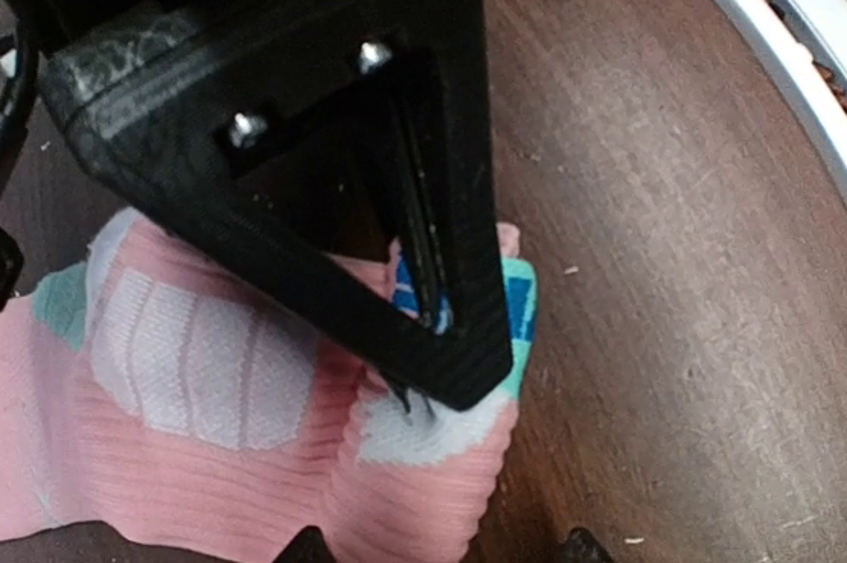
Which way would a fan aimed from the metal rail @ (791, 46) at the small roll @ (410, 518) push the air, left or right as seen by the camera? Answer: left
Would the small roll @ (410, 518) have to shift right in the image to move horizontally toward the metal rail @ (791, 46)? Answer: yes
